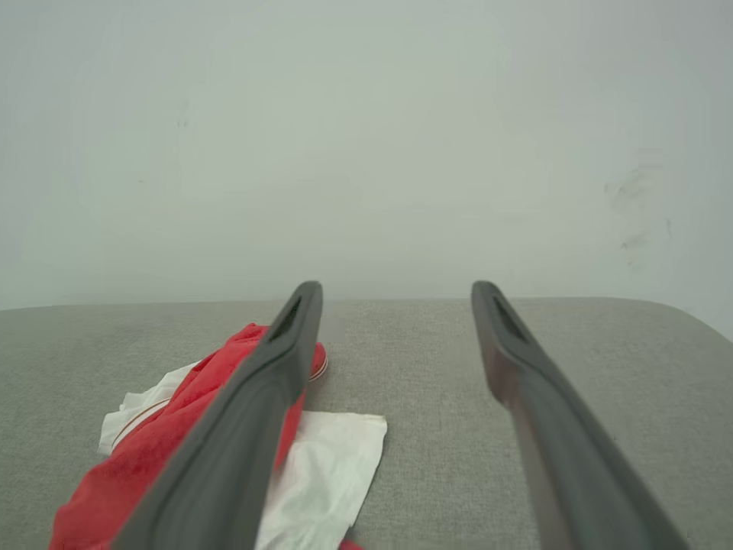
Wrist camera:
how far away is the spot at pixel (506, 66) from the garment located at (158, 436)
60.7 centimetres
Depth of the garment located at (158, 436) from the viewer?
22.8 centimetres
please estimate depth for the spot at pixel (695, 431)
25.8 centimetres
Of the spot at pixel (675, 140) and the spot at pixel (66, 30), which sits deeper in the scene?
the spot at pixel (66, 30)
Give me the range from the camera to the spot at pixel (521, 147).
56.9 centimetres
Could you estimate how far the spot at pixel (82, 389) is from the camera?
36.5 centimetres
